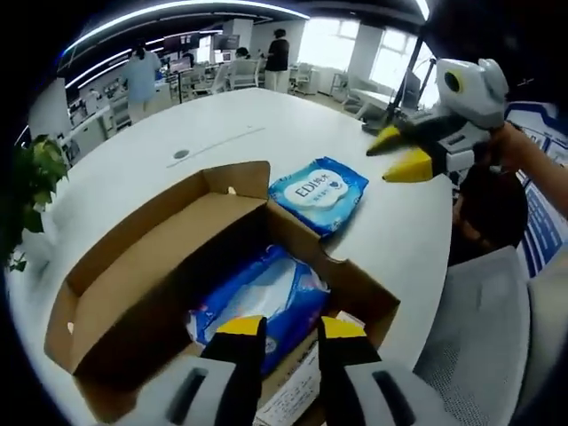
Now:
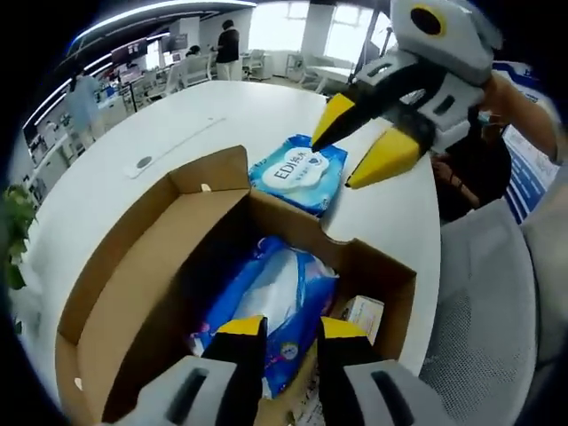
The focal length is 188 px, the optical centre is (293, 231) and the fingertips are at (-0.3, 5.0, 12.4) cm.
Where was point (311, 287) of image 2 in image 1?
[302, 296]
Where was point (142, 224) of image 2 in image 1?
[169, 209]
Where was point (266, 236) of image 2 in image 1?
[274, 244]
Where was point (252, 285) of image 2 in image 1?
[251, 282]
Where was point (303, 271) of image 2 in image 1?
[297, 279]
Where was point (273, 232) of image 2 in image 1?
[281, 242]
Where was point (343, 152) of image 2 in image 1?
[364, 180]
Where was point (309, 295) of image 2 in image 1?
[298, 301]
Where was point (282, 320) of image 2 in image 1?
[269, 317]
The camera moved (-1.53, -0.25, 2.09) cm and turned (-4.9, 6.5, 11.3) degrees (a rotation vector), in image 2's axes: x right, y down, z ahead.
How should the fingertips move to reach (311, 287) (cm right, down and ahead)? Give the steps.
Match in image 1: (302, 296)
Lens distortion: small
Corrected for the turn = (302, 296) rotated by (4.9, -6.5, -11.3) degrees = (291, 278)
Shift in x = 291 - 311 = -20 px
Pixels from centre = 291 - 293 = -2 px
Depth = (focal length · move right - pixels from centre · move ahead) / shift = (188 · (-1.53) - (-2) · 2.09) / (-20) = (-287.64 - (-4.18)) / (-20) = -283.46 / (-20) = 14.2 cm
Right of the camera ≈ 1.4 cm
Down from the camera ≈ 4.4 cm
From the fingertips = (right, down, depth) - fingertips = (1.4, 4.4, 14.2) - (-0.3, 5.0, 12.4) = (1.7, -0.6, 1.8) cm
Between the fingers? no
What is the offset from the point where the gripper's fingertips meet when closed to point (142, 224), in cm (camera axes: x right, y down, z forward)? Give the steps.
Match in image 1: (169, 209)
Lens distortion: too large to triangulate
Depth ≈ 18.6 cm
Right of the camera ≈ -19.7 cm
Down from the camera ≈ -1.0 cm
From the fingertips = (right, down, depth) - fingertips = (-19.7, -1.0, 18.6) - (-0.3, 5.0, 12.4) = (-19.4, -6.0, 6.2) cm
Between the fingers? no
